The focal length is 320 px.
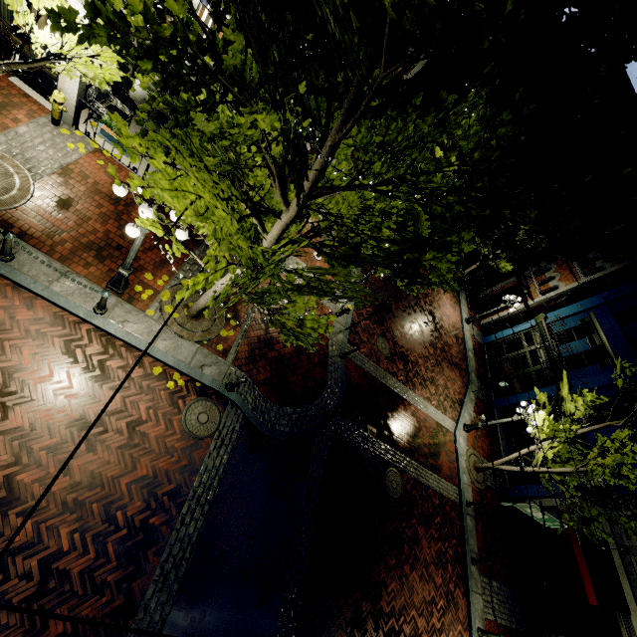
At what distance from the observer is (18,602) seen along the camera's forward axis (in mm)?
5141

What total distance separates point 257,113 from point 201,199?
1.25 metres

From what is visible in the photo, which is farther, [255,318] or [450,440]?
[450,440]

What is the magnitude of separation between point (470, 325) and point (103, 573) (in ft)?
74.7

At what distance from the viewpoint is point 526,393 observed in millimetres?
18531

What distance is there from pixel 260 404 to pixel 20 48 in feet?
30.3

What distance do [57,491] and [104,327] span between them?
11.0 feet

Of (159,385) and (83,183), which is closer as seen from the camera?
(159,385)

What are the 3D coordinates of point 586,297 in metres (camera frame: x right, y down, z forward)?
(17.59, -1.40, 20.89)

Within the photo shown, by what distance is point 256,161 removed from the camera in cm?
345

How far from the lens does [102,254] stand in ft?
26.8

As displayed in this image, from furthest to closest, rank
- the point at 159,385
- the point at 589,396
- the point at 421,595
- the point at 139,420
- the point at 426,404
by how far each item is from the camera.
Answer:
the point at 426,404, the point at 589,396, the point at 421,595, the point at 159,385, the point at 139,420

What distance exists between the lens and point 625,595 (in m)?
11.7

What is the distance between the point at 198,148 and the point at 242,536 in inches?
324

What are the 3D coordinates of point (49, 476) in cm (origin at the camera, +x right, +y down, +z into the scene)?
(-504, 295, 596)

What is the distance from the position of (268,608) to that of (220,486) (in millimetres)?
2923

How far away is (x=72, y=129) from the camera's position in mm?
9016

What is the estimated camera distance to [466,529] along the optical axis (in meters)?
13.0

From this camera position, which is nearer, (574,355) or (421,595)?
(421,595)

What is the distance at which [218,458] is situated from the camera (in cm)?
804

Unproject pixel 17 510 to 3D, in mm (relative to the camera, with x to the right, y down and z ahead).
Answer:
(-5232, 3330, 5535)

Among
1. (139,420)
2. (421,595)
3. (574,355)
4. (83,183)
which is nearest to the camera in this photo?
(139,420)

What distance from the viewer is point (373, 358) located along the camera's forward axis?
13961mm
